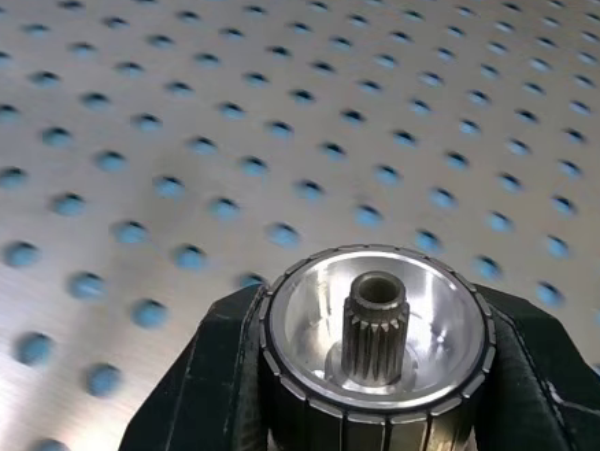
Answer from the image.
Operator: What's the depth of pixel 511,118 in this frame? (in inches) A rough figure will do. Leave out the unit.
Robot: 7
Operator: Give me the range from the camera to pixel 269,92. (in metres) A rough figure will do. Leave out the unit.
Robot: 0.16
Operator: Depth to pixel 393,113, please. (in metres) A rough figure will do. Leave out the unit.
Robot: 0.16
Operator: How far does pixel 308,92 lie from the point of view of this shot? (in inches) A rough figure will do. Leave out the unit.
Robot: 7
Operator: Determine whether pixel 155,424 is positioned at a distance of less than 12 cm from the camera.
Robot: yes
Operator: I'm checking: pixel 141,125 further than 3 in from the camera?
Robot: yes
